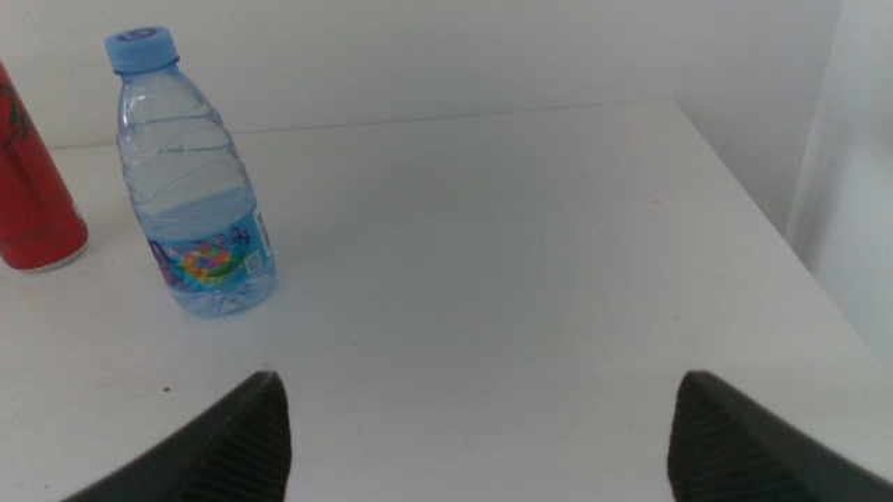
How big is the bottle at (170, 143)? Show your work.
Real size ≈ 16.1 cm
Edges: (126, 31), (237, 308)
Size in the image = √((237 - 126)² + (308 - 31)²) = 298 px
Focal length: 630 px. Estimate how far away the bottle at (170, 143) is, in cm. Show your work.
Distance from the camera = focal length · real size / size in the image = 630 · 16.1 / 298 = 34.0 cm
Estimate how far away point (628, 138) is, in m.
0.555
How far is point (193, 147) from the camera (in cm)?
33.2
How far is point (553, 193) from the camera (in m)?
0.483
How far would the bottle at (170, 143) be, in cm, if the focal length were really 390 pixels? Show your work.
Distance from the camera = focal length · real size / size in the image = 390 · 16.1 / 298 = 21.1 cm
